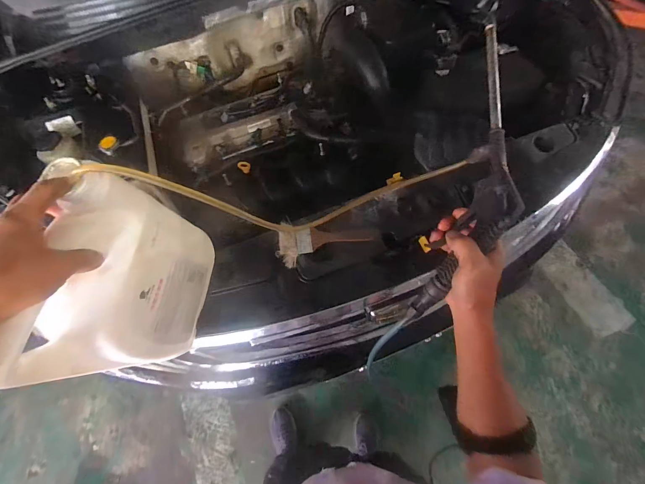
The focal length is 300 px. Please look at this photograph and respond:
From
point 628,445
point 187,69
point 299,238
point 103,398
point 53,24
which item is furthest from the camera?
point 103,398

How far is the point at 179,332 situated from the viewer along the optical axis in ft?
1.51

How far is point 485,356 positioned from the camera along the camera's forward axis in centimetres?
35.9

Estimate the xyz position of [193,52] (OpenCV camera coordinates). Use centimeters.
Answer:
(-42.3, -62.3, 99.4)

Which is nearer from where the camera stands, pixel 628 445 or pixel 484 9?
pixel 484 9

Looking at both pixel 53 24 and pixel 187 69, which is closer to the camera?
pixel 53 24

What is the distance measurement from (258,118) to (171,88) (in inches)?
14.64

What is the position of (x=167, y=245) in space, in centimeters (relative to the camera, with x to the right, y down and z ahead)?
(-20.4, 0.5, 39.6)

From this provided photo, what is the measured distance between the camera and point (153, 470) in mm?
1238

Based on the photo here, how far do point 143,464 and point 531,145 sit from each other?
1.73 m

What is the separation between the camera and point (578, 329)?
4.423ft

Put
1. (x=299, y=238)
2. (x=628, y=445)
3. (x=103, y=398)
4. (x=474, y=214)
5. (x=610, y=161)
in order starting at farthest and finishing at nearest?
(x=610, y=161), (x=103, y=398), (x=628, y=445), (x=299, y=238), (x=474, y=214)

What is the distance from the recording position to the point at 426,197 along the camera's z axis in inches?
23.20

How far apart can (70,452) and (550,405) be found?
1.99m

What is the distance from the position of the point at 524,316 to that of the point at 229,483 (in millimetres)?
1461

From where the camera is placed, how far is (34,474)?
1.20 m

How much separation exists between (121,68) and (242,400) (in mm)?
1305

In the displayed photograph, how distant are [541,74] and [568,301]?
1.12m

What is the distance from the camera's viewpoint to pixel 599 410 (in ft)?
3.97

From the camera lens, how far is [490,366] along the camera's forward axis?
359mm

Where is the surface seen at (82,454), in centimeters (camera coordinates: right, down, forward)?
(-101.0, 89.7, 127.5)

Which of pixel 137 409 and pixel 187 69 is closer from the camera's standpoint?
pixel 187 69

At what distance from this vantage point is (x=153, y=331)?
0.39 metres
